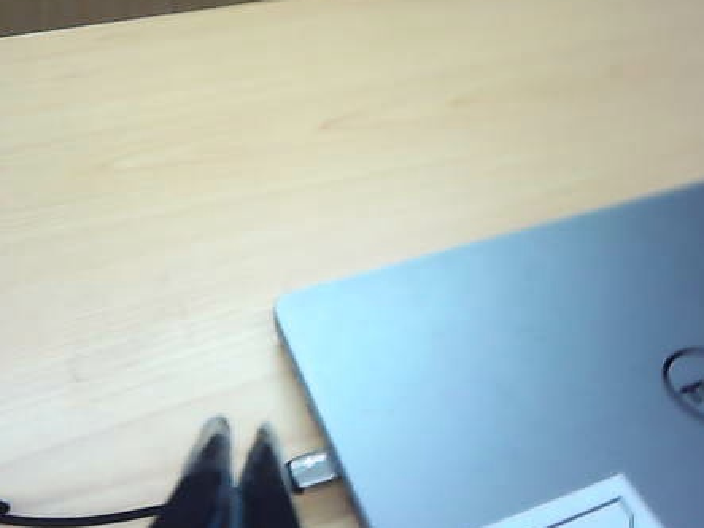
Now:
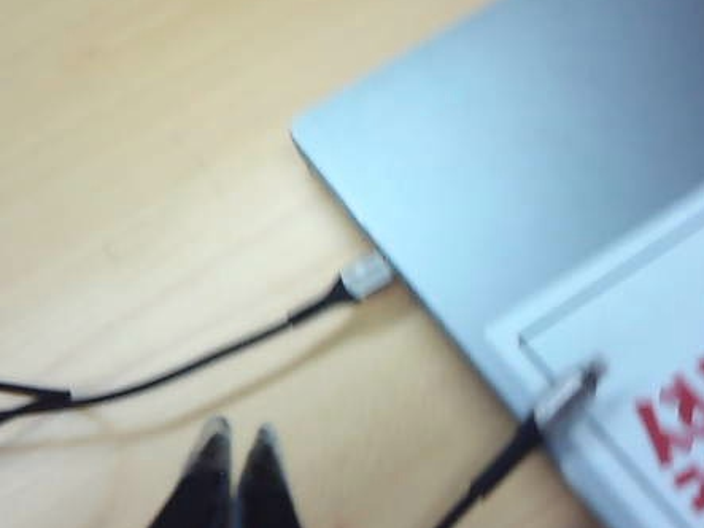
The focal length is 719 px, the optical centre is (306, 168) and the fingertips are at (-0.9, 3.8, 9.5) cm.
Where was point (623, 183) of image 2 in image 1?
[553, 449]
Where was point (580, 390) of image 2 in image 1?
out of view
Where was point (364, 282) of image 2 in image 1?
[311, 476]
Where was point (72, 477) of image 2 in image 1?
out of view
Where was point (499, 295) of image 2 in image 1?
[431, 524]
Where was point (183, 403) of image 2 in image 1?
out of view
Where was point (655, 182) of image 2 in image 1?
[579, 455]
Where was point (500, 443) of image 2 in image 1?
out of view
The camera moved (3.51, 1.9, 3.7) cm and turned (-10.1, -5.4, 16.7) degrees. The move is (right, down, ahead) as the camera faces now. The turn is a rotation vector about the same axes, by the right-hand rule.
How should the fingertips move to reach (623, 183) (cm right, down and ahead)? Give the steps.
Same point in image 1: (553, 449)
Lens distortion: small
Corrected for the turn = (553, 449) rotated by (10.1, 5.4, -16.7) degrees = (671, 230)
Shift in x = 671 − 623 = 48 px
Pixels from centre = 671 − 306 = 365 px
Depth = (focal length × move right − pixels from centre × move ahead) / shift = (719 × 3.51 − 365 × 3.7) / 48 = (2523.69 − 1350.5) / 48 = 1173.19 / 48 = 24.4 cm
Right of the camera = (x − centre x) × depth / focal length = (623 − 306) × 24.4 / 719 = 10.8 cm
Down from the camera = (y − centre y) × depth / focal length = (183 − 168) × 24.4 / 719 = 0.5 cm
Offset = (right, down, depth) − fingertips = (10.8, 0.5, 24.4) − (-0.9, 3.8, 9.5) = (11.7, -3.3, 14.9) cm
Between the fingers? no
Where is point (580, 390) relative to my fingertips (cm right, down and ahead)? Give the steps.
Same point in image 1: out of view, so can't triangulate
Depth by eye ≈ 19.9 cm
Right of the camera = (x − centre x) × depth / focal length = (580 − 306) × 19.9 / 719 = 7.6 cm
Down from the camera = (y − centre y) × depth / focal length = (390 − 168) × 19.9 / 719 = 6.1 cm
Offset = (right, down, depth) − fingertips = (7.6, 6.1, 19.9) − (-0.9, 3.8, 9.5) = (8.5, 2.3, 10.4) cm
Between the fingers? no
